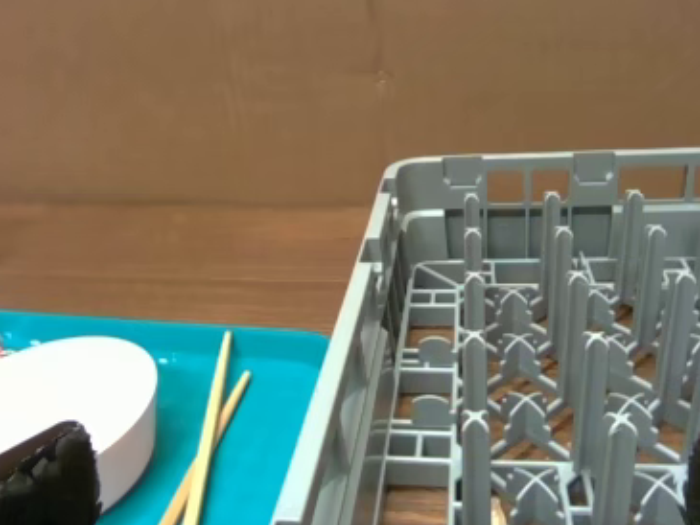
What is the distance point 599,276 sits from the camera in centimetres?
46.5

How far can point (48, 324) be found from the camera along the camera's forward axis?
48.6 centimetres

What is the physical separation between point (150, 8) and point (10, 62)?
18.8 centimetres

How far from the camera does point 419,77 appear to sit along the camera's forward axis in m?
0.57

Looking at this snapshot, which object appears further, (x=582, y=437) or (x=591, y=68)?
(x=591, y=68)

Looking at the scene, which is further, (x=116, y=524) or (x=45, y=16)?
(x=45, y=16)

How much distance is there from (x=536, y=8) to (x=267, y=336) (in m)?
0.36

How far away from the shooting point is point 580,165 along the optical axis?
0.44 metres

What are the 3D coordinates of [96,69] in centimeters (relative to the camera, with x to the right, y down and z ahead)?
(-26.4, -20.2, 65.7)

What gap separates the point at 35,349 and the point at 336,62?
361mm

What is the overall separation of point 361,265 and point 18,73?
552 millimetres

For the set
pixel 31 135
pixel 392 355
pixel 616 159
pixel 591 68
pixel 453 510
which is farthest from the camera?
pixel 31 135

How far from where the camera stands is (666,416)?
33.4cm

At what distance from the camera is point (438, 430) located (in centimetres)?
33.3

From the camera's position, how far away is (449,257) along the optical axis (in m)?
0.49

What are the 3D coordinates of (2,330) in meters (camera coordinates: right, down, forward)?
(-0.267, 0.052, 0.499)

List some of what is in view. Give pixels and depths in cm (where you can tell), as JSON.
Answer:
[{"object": "white bowl", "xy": [33, 424]}, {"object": "grey dish rack", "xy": [645, 328], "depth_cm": 37.9}]

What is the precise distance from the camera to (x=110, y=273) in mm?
584
